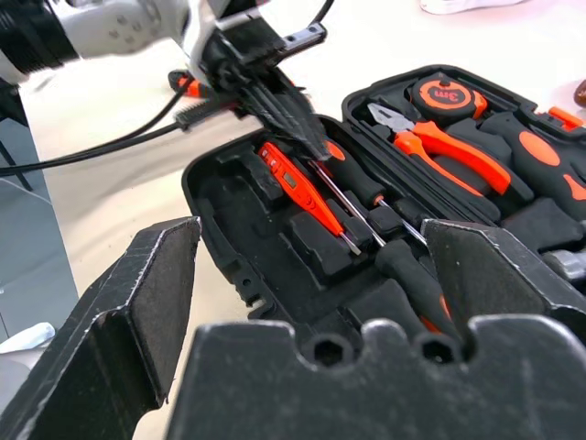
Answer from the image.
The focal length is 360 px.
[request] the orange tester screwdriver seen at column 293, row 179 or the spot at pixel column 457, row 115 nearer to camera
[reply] Going with the orange tester screwdriver seen at column 293, row 179.
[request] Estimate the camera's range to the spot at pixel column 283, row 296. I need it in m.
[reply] Roughly 0.222 metres from the viewpoint.
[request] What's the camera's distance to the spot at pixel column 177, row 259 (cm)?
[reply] Its depth is about 8.2 centimetres.
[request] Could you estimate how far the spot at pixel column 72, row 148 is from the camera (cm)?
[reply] Estimated at 34.8 centimetres.
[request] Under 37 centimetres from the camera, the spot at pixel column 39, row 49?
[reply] yep
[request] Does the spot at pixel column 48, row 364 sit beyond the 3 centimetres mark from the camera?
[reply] yep
